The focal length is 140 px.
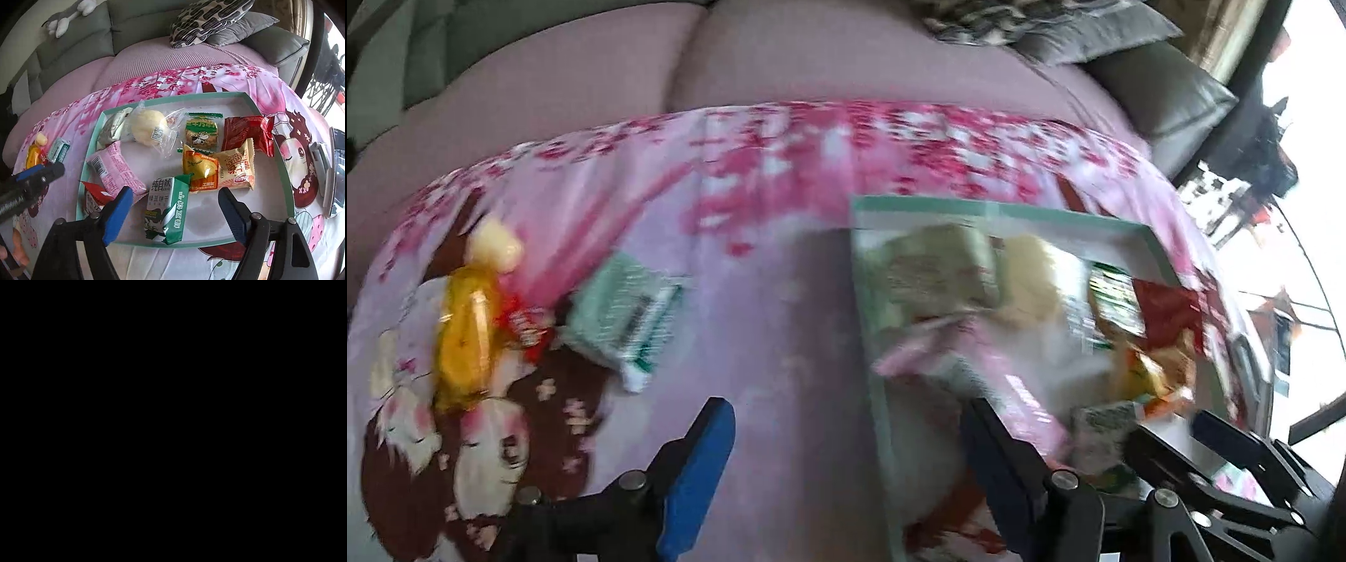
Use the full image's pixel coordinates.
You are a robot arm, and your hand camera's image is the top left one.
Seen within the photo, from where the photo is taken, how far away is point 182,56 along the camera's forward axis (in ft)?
1.340

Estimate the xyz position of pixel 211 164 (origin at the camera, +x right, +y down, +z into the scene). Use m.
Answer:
(0.044, 0.027, 0.146)

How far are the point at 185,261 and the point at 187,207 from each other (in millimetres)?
74

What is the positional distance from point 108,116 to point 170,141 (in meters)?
0.160

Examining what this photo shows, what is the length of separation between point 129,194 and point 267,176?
180 mm

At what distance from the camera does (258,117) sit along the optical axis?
0.512 feet

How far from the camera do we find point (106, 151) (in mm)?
179

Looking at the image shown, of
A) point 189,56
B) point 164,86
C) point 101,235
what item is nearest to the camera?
point 101,235

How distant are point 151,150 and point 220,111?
14.3 cm

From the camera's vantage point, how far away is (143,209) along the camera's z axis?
160 millimetres

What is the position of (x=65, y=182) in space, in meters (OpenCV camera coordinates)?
(-0.219, 0.080, 0.202)

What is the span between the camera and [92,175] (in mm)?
195

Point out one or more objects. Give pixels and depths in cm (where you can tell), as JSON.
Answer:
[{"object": "plush toy", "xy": [68, 15]}, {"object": "green biscuit packet", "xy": [166, 212], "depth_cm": 12.0}, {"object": "phone", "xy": [338, 172]}, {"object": "wrapped bun", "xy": [147, 126], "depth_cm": 19.2}, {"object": "grey sofa", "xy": [136, 19]}, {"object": "shallow green-rimmed tray", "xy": [206, 214], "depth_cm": 14.6}]

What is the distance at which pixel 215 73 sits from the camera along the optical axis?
1.083 feet

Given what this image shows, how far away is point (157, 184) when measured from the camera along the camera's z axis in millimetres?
150

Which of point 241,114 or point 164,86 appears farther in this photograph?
point 164,86

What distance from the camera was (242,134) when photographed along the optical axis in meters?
0.164

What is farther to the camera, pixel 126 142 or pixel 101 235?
pixel 126 142
